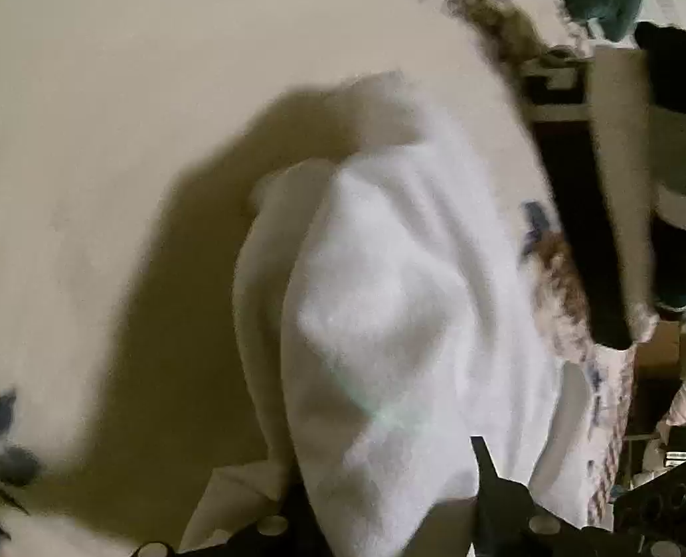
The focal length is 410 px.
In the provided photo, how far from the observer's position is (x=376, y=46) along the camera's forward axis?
7.42 inches

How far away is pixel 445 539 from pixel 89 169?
0.141 meters

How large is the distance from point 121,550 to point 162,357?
6.6 cm

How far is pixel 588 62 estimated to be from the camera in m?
0.293

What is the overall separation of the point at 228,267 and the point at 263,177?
0.117 feet

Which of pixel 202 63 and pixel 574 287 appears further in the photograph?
pixel 574 287

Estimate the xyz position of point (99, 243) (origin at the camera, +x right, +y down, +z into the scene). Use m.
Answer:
(-0.074, -0.013, 0.108)

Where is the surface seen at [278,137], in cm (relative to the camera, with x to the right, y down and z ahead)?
(-2.6, -5.5, 15.1)

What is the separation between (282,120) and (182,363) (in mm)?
96

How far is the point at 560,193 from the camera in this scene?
0.342m

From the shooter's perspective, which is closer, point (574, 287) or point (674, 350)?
point (574, 287)

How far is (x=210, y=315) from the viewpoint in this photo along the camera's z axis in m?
0.131

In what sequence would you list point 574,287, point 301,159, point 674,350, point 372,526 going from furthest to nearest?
point 674,350, point 574,287, point 301,159, point 372,526

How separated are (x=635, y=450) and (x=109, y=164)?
6.745ft

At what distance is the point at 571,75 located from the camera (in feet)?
0.970

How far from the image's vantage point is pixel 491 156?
25.8 centimetres

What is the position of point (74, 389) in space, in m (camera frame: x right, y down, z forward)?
(-0.082, 0.028, 0.100)

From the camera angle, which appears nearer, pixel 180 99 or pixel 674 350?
pixel 180 99

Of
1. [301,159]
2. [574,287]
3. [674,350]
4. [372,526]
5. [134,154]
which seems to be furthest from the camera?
[674,350]

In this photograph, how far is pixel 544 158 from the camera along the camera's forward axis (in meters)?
0.337

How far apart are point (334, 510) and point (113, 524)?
0.262ft

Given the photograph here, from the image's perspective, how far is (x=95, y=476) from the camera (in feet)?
0.323

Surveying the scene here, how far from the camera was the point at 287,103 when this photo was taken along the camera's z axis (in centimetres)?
15.2
